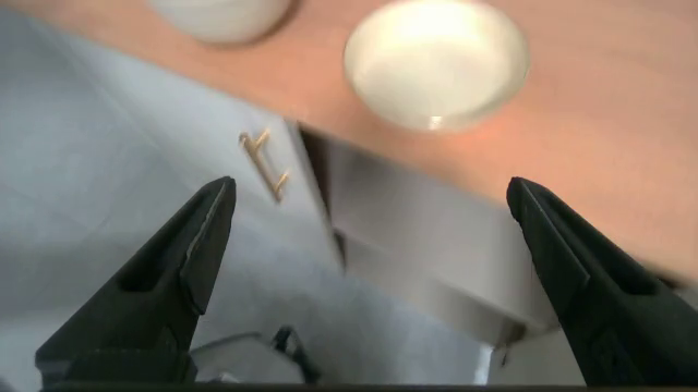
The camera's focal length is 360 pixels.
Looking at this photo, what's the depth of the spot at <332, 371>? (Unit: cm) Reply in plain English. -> The camera sees the spot at <332, 371> at a depth of 90.4 centimetres.
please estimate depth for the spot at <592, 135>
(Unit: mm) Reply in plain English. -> In this image, the depth of the spot at <592, 135> is roughly 290 millimetres.
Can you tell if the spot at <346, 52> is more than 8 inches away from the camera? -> yep
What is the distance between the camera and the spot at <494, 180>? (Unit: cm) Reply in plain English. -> Looking through the camera, the spot at <494, 180> is about 28.4 centimetres away.
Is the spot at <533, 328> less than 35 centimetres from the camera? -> nope
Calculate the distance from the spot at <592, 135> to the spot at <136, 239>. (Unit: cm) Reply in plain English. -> Going straight from the spot at <592, 135> to the spot at <136, 239> covers 96.0 centimetres.
